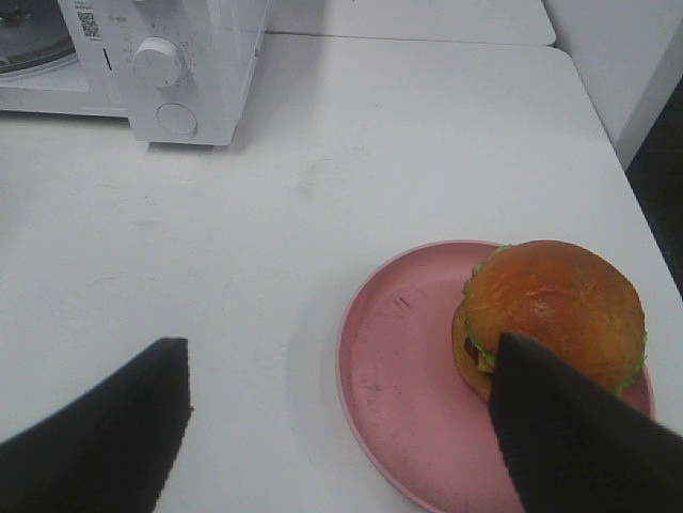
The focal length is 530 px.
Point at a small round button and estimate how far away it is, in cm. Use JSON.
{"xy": [176, 118], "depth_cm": 49.7}
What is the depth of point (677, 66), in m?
0.514
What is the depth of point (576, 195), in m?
0.510
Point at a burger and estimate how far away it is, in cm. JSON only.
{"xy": [549, 291], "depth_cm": 29.0}
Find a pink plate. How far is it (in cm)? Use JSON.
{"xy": [418, 421], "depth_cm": 34.9}
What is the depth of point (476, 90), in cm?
61.8
